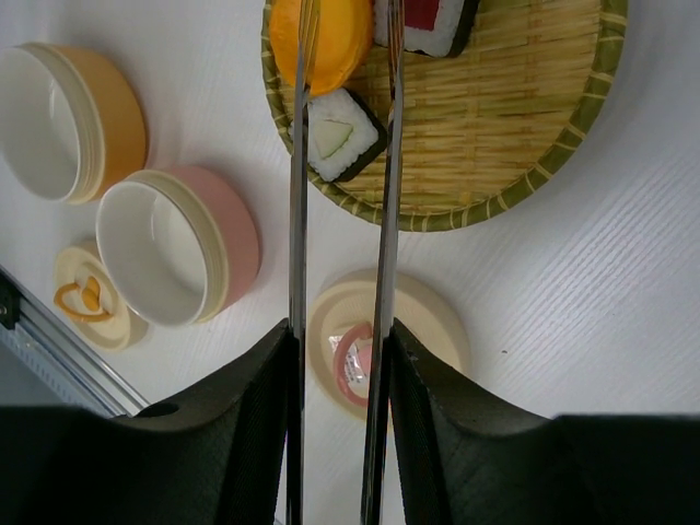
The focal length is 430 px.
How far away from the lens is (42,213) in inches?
17.37

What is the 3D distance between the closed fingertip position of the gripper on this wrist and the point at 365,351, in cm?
14.0

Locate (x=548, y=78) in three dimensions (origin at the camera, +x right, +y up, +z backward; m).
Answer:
(0.089, 0.085, -0.191)

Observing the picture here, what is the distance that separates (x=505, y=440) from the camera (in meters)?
0.042

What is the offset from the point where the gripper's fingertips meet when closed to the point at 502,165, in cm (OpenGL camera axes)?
(7.9, 7.0, -6.2)

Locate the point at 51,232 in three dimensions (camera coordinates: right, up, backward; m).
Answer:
(-0.312, 0.035, -0.444)

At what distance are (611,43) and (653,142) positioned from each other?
0.051 meters

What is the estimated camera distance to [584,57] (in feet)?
0.590

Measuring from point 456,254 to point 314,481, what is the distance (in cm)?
25.9

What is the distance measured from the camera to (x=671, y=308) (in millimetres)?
211

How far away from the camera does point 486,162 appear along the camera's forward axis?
8.46 inches

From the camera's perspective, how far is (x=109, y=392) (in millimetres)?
501

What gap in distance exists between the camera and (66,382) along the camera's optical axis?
0.541m

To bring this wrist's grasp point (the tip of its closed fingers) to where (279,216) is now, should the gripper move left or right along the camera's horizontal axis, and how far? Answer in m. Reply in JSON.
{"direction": "left", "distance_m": 0.046}

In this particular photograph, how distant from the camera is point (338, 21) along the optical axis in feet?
0.647

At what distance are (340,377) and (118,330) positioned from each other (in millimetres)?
263

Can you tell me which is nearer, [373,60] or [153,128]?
[373,60]

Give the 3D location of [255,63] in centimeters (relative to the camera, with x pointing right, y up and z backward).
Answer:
(-6.0, 12.8, -27.0)

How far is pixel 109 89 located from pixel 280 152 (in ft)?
0.452

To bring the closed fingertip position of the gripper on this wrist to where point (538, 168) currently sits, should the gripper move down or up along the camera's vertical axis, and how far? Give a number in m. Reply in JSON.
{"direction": "up", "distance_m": 0.065}

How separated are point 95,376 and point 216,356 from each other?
22.2cm

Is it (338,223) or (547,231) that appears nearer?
(547,231)

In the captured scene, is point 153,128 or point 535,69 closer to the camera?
point 535,69

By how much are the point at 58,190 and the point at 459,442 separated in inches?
15.27

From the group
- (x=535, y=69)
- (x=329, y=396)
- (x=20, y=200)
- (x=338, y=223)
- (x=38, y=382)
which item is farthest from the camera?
(x=38, y=382)

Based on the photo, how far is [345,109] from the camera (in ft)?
0.722

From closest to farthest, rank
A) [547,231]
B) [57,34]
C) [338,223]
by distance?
[547,231] < [338,223] < [57,34]
